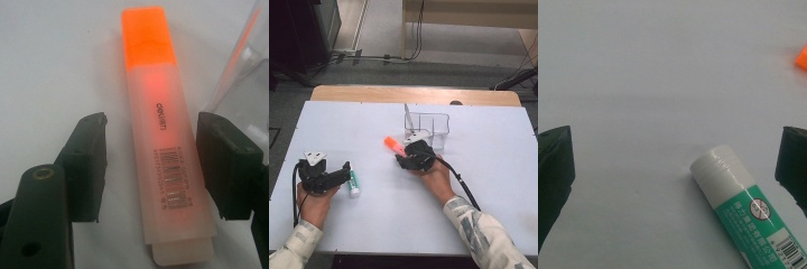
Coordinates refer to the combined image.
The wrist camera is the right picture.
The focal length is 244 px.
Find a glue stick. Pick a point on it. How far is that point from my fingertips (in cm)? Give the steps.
Where the fingertips would meet: pixel (671, 138), depth ≈ 11.2 cm
Glue stick: pixel (748, 210), depth ≈ 11.3 cm
Forward = object depth - fingertip depth = 11.3 - 11.2 = 0.1 cm
Right of the fingertips ≈ 3.6 cm
Down from the fingertips ≈ 3.3 cm
Straight-line distance = √(forward² + right² + down²) = √(0.1² + 3.6² + 3.3²) = 4.9 cm
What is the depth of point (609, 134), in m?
0.156
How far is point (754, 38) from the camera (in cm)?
23.1
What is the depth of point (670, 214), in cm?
13.2
